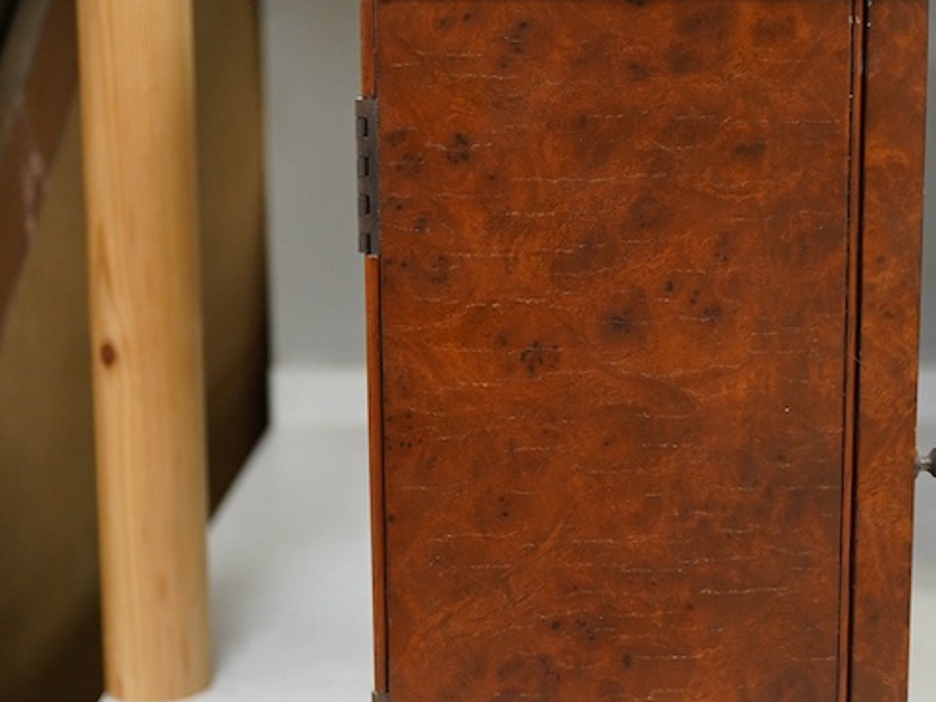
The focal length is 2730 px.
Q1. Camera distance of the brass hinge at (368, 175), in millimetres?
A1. 677 millimeters.

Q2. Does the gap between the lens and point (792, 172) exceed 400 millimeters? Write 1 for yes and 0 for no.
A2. 1

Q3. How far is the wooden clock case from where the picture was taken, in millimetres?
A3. 686 millimeters.

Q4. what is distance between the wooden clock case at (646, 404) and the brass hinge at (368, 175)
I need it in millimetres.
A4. 90 millimeters.

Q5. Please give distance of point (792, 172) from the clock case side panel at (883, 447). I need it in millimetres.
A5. 74 millimeters.

